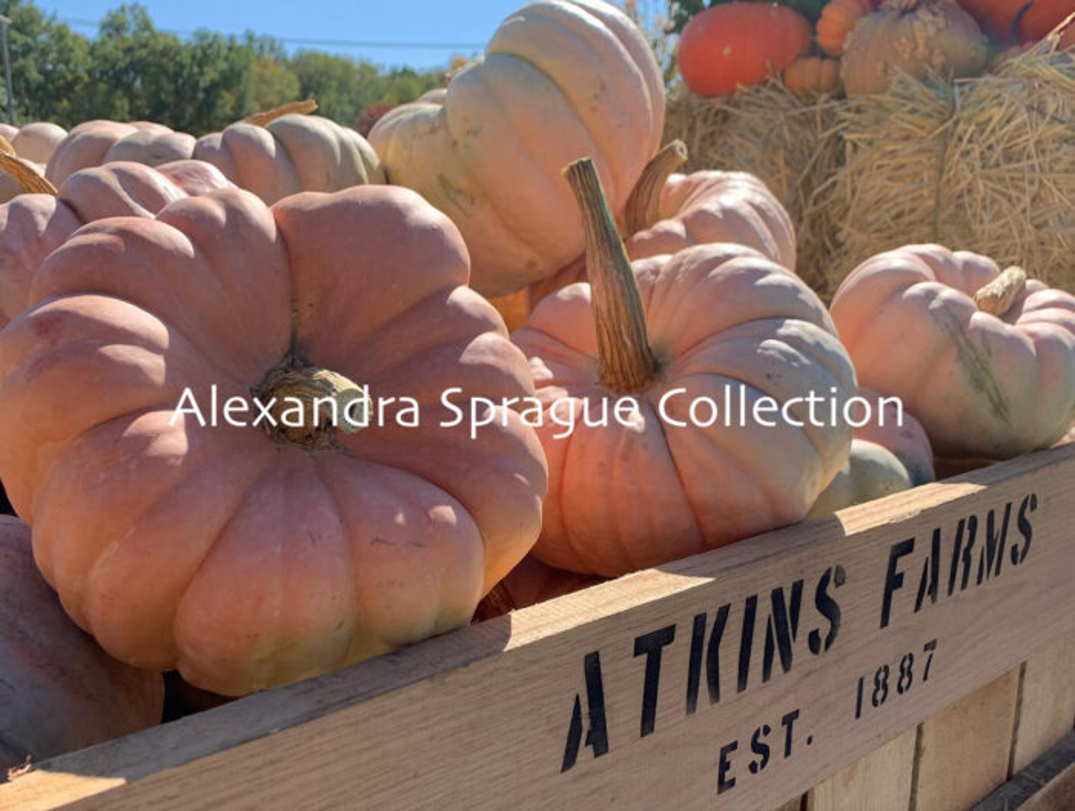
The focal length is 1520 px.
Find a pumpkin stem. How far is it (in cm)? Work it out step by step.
Pixel: (613, 291)
Endpoints: (582, 158), (635, 392)
Apparent span = √((635 - 582)² + (392 - 158)²) = 240 px
Real span ≈ 20.1 cm
Depth = focal length · real span / apparent span = 1520 · 20.1 / 240 = 127.3 cm
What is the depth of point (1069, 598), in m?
1.47
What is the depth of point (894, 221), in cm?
275.2
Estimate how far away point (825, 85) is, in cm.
301.9
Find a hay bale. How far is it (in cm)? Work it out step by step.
Pixel: (909, 163)
Endpoints: (670, 135), (1072, 172)
Apparent span = √((1072 - 670)² + (172 - 135)²) = 404 px
Real span ≈ 71.7 cm
Depth = focal length · real span / apparent span = 1520 · 71.7 / 404 = 269.8 cm
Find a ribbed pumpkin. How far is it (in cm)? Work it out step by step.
Pixel: (654, 358)
Endpoints: (648, 564), (704, 244)
Apparent span = √((704 - 648)² + (564 - 244)²) = 325 px
Real span ≈ 26.8 cm
Depth = focal length · real span / apparent span = 1520 · 26.8 / 325 = 125.3 cm
